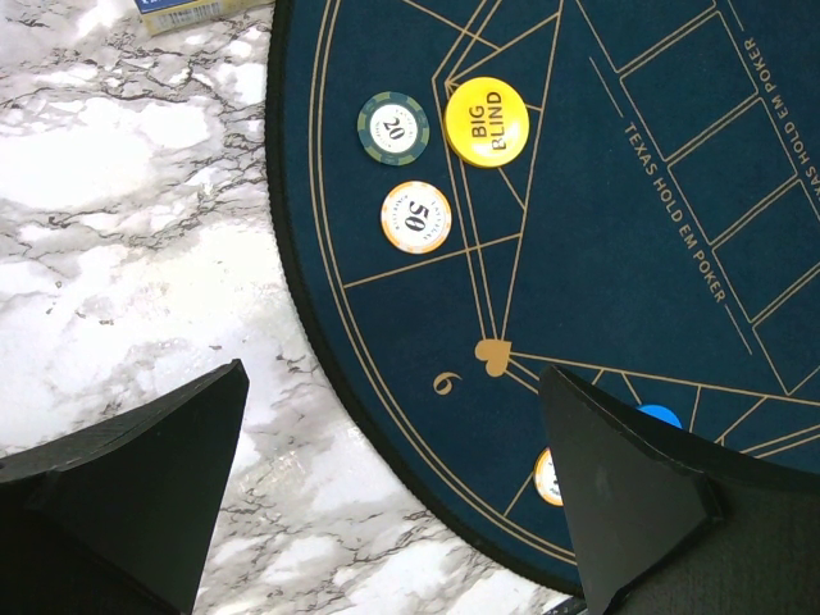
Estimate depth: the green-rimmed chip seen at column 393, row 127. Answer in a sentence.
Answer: The green-rimmed chip seen at column 393, row 127 sits 27.6 cm from the camera.
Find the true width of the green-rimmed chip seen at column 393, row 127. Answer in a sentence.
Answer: The breadth of the green-rimmed chip seen at column 393, row 127 is about 3.9 cm.
